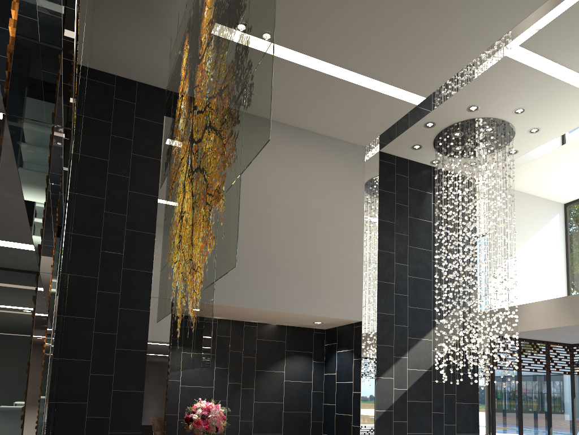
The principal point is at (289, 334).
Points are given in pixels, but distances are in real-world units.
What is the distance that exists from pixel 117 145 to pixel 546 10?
5.60 meters

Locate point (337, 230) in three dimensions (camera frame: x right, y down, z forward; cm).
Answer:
(81, -176, 827)

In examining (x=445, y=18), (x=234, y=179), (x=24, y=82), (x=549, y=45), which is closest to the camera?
(x=24, y=82)

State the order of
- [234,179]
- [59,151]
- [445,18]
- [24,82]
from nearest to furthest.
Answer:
[24,82] < [59,151] < [234,179] < [445,18]

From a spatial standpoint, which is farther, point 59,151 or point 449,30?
point 449,30

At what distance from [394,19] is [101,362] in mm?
5599

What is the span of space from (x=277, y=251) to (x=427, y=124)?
324cm

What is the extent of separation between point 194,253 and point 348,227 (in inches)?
195

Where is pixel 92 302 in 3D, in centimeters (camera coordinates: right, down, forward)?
(-264, -43, 653)

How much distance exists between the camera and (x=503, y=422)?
371 inches

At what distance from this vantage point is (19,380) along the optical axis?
229 centimetres

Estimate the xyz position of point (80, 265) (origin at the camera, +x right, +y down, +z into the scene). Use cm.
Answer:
(-280, -92, 651)

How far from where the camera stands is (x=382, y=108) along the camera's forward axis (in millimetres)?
7522

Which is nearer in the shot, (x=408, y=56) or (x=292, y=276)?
(x=408, y=56)

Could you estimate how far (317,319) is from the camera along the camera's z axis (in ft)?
27.3

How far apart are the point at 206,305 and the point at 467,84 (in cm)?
573

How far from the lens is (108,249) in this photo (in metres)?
6.68

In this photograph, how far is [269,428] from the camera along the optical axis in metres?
8.78

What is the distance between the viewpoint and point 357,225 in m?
8.45

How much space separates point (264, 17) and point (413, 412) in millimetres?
6993

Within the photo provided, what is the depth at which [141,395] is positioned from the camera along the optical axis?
6.67m

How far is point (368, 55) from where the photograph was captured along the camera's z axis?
637 centimetres

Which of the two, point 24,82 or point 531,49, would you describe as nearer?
point 24,82
